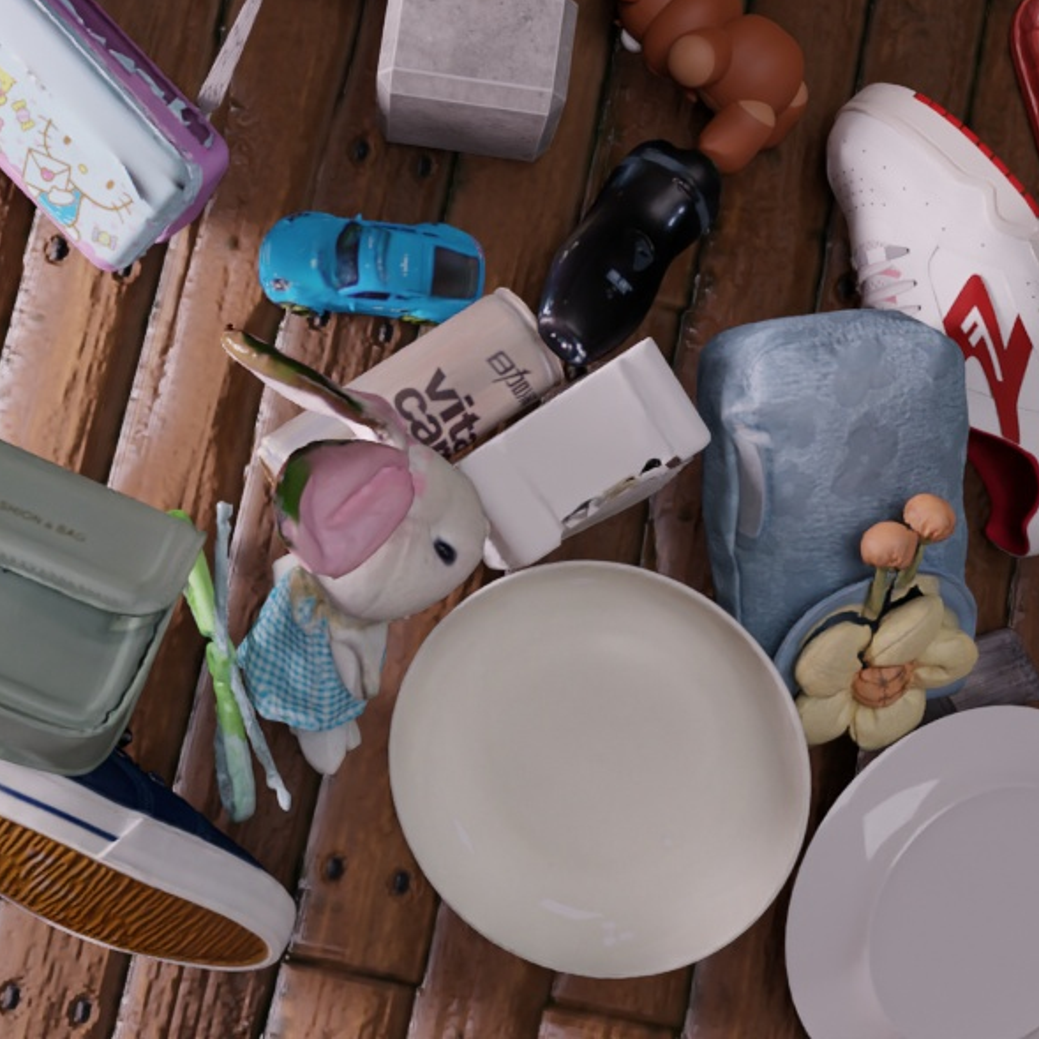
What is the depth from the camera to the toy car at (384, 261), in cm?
75.1
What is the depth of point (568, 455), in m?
0.67
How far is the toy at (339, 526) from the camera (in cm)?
66.0
